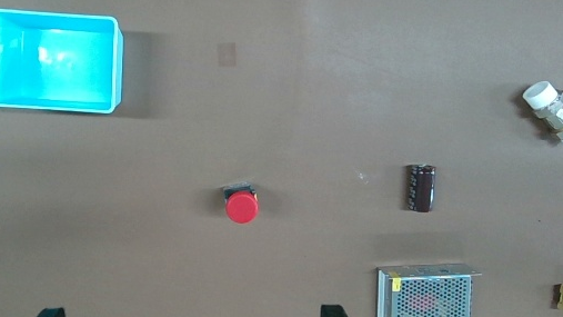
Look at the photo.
Input: Say the depth of the red button located at (240, 207). Answer in a sentence.
Output: From the viewpoint of this photo, the red button located at (240, 207) is 51.2 cm away.
Input: Verify: width of the red button located at (240, 207) > 8 cm?
Output: nope
